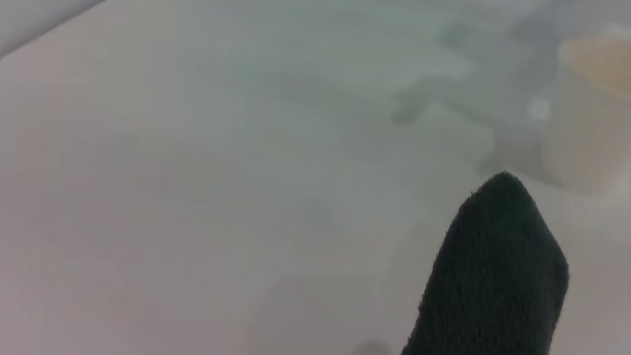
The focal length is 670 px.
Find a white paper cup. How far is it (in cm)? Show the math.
Location: (603, 111)
Endpoints: (600, 190), (626, 39)
Apparent size = sqrt((626 - 600)^2 + (190 - 39)^2) = 153 px
Actual size: about 9.6 cm
Depth = focal length * actual size / apparent size = 670 * 9.6 / 153 = 42.0 cm
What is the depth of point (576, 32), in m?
0.599
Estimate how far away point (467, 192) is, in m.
0.402
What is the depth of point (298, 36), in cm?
53.7
